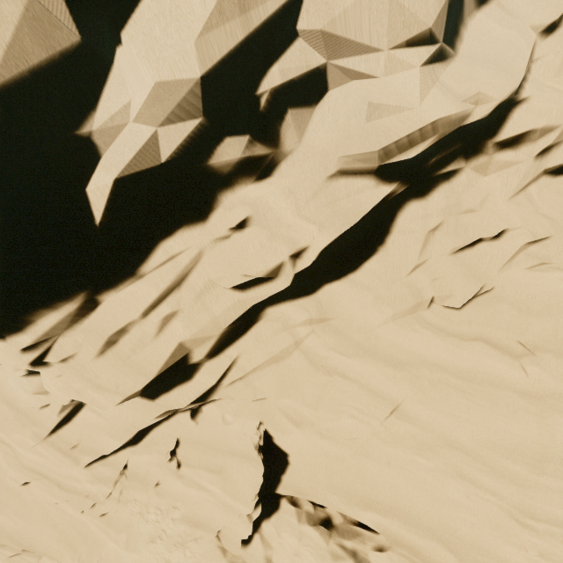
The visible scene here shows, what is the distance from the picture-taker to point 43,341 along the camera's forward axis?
664cm

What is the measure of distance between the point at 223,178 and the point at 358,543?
1177cm

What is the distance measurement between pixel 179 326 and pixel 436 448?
810 cm

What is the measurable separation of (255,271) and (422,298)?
5.32 meters

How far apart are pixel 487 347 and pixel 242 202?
853 cm

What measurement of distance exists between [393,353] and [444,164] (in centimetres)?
550

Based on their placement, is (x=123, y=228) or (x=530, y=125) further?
(x=530, y=125)

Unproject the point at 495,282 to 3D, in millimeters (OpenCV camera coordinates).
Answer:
(6462, 40, 8492)

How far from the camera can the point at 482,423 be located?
8258 mm

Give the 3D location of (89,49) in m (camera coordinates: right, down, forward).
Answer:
(-2.73, -3.29, 3.99)

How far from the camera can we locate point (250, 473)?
8.72 m

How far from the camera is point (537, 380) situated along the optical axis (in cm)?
813

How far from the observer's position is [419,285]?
8305mm

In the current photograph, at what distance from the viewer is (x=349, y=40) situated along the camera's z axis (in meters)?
4.46

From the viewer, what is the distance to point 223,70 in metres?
4.16

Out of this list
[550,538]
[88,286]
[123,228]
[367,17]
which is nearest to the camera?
[367,17]

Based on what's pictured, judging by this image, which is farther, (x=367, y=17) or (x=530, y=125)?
(x=530, y=125)

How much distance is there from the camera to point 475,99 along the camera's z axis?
213 inches

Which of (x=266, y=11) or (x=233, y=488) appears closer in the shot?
(x=266, y=11)

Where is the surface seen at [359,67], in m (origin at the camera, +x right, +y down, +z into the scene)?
(1.32, -3.63, 4.77)

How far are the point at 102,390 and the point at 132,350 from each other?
1.45m

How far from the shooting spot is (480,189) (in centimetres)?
740

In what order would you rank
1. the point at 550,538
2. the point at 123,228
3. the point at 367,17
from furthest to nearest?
the point at 550,538 → the point at 123,228 → the point at 367,17
